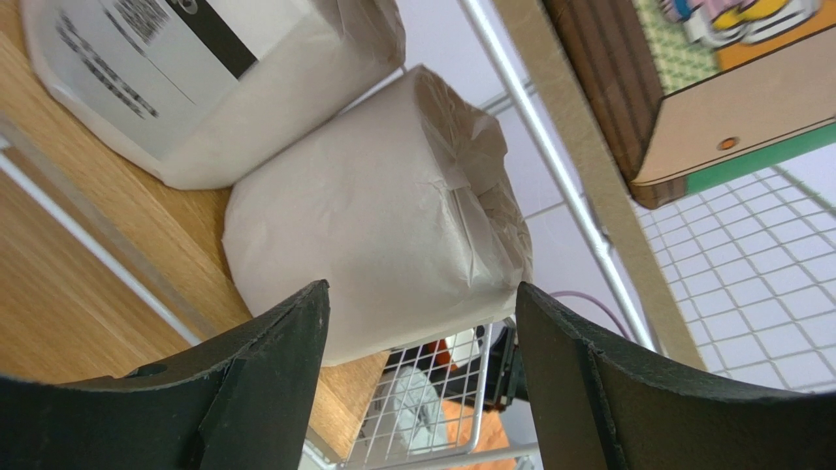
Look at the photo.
> Advance the TCP 10 cm along its approach direction: would it remain short of the shelved white roll @ x=198, y=80? Reply YES or NO.
NO
> In order to align with the shelved white roll @ x=198, y=80, should the arm translate left or right?
Left
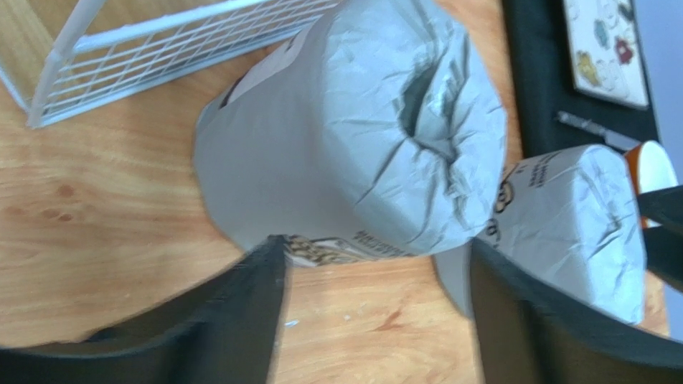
> Advance the TCP 2 cm along its approach direction: would it remain short of the grey paper towel roll @ x=351, y=139? Reply YES or NO.
YES
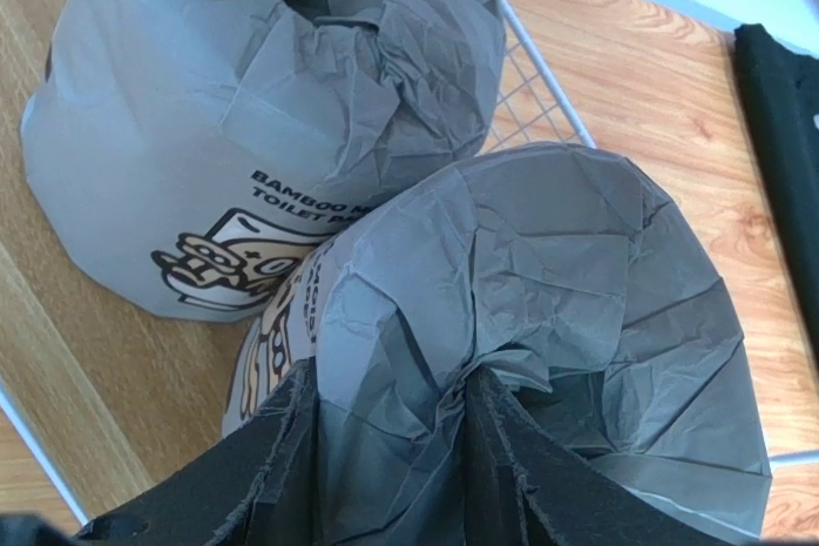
> Advance the TCP 3 cm along its approach direction: would it remain short of the grey paper towel roll @ x=276, y=55? Reply YES or NO.
YES
